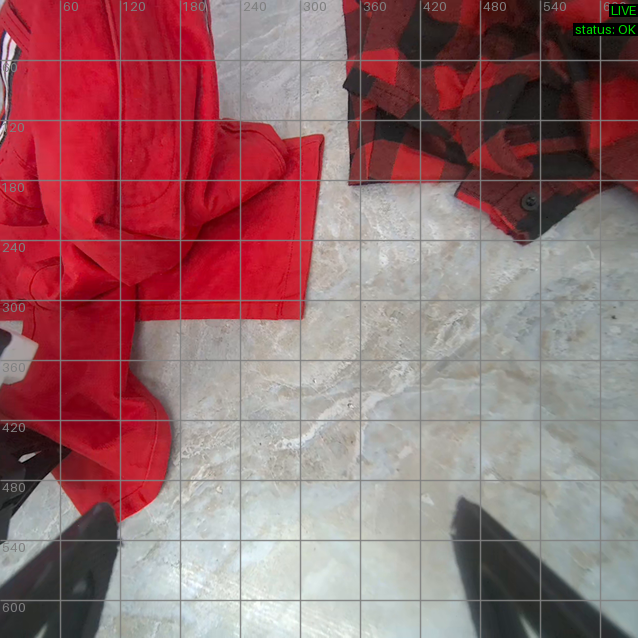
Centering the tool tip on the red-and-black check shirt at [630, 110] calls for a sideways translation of 21 cm to the right.
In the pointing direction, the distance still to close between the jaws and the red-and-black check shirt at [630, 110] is 18 cm.
